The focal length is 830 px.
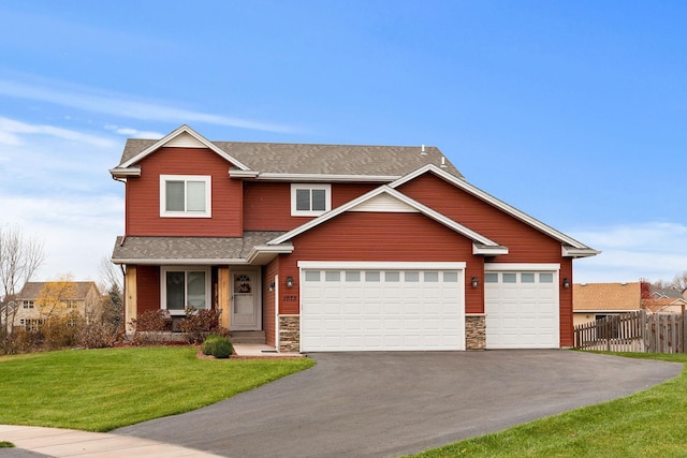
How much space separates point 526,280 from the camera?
88.0 feet

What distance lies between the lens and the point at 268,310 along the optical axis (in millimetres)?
27406

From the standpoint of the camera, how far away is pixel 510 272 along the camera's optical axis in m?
26.7

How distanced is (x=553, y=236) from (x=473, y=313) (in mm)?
4332

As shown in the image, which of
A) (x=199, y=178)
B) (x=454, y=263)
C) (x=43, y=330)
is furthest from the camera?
(x=43, y=330)

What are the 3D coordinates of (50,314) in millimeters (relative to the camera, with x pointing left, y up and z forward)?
(20172, -5922, 57125)

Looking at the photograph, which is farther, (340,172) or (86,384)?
(340,172)

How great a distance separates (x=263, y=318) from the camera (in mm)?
29234

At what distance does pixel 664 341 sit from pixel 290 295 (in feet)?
38.4

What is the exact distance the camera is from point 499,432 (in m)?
11.2

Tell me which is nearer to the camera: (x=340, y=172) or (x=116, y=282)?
(x=340, y=172)

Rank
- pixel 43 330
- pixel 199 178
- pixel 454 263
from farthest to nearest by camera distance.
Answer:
pixel 43 330
pixel 199 178
pixel 454 263

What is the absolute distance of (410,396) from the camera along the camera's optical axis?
15.6 metres

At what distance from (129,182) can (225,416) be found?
16643 mm

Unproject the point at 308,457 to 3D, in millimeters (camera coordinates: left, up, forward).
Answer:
(444, -2907, 10531)

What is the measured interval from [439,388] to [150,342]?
13.3 metres

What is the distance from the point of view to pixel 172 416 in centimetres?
1443

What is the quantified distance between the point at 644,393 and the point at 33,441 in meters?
10.0

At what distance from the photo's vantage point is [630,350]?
88.7 feet

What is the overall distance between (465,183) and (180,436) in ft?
57.0

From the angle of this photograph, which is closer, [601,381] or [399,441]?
[399,441]

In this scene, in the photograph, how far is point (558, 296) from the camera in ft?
88.0

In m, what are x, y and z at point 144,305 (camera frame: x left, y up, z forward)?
(6.98, -2.67, 29.03)
